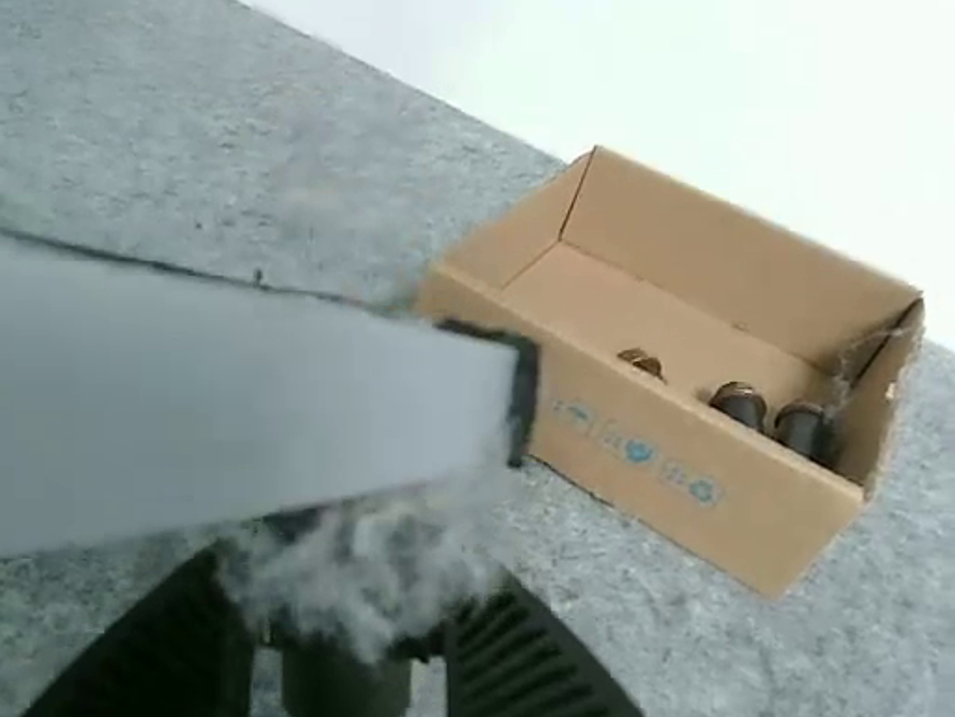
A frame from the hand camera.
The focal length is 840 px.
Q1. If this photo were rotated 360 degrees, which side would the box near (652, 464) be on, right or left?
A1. right

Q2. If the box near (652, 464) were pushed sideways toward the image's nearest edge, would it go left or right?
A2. right

